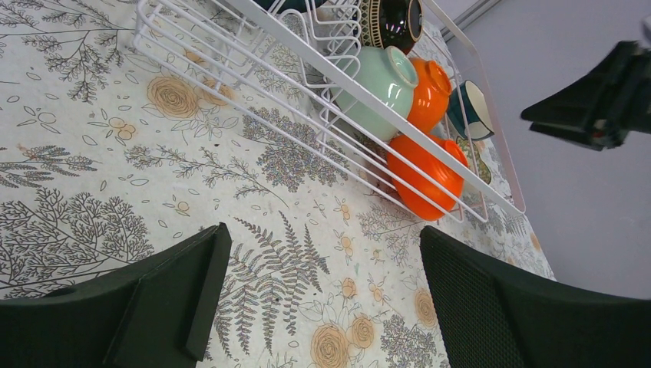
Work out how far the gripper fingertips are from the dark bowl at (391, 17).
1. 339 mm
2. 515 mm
1. 339 mm
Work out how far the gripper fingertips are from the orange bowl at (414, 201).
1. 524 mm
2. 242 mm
2. 242 mm
